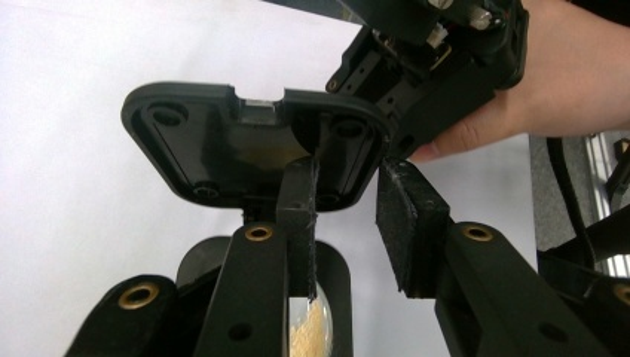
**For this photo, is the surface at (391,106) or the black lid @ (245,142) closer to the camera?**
black lid @ (245,142)

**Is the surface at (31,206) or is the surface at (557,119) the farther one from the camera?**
surface at (31,206)

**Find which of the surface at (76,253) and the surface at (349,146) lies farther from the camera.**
surface at (76,253)

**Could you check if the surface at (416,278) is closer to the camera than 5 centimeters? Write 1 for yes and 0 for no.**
0

